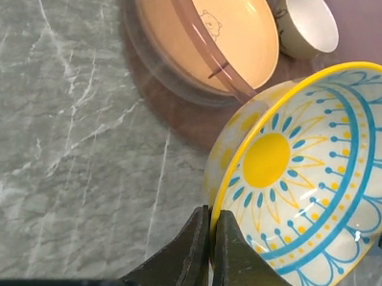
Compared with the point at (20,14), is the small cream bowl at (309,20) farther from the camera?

Yes.

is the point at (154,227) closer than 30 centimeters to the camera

No.

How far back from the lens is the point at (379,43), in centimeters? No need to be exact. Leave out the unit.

57

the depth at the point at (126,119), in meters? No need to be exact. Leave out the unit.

0.43

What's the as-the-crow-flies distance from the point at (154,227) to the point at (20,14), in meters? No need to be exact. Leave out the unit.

0.25

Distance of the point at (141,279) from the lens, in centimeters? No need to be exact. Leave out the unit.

8

